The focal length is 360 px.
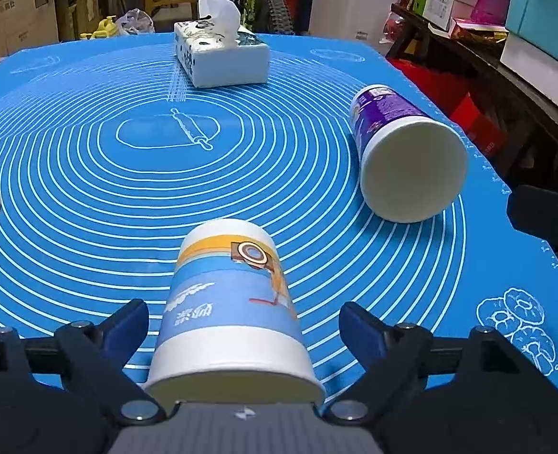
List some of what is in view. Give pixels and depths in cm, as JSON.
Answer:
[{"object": "tissue box", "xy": [222, 52], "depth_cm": 35.1}]

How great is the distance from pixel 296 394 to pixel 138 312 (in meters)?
0.069

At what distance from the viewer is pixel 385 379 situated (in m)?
0.073

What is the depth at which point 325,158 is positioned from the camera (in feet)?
0.995

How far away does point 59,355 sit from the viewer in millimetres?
79

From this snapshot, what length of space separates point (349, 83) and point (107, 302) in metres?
0.396

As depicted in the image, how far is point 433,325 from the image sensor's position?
19.8cm

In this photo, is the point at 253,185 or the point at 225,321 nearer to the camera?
the point at 225,321

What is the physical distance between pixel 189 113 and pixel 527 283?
34.3cm

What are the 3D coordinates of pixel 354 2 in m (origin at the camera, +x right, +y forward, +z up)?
(0.333, 1.248, 0.921)

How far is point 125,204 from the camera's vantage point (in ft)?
0.775

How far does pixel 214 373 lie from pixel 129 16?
1980 millimetres

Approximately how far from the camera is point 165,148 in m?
0.289

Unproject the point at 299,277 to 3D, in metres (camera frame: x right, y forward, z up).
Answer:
(0.012, 0.213, -0.030)

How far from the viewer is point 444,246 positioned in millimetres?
246

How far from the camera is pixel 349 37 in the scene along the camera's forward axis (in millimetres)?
1376

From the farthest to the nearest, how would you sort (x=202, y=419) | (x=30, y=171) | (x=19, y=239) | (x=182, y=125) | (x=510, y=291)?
(x=182, y=125)
(x=30, y=171)
(x=510, y=291)
(x=19, y=239)
(x=202, y=419)

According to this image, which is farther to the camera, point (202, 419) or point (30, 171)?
point (30, 171)
